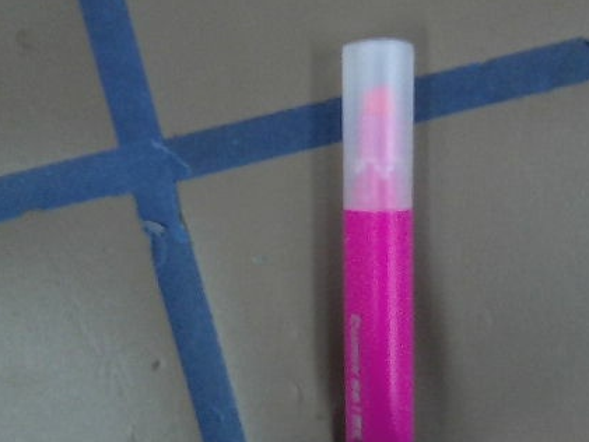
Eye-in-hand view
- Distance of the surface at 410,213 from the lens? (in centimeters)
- 14.2 centimeters
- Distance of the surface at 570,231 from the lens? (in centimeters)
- 15.2 centimeters
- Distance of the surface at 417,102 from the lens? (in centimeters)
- 15.0 centimeters
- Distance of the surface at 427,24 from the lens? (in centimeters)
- 14.9 centimeters
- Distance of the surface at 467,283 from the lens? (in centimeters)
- 15.4 centimeters
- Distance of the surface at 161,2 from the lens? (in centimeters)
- 15.0 centimeters
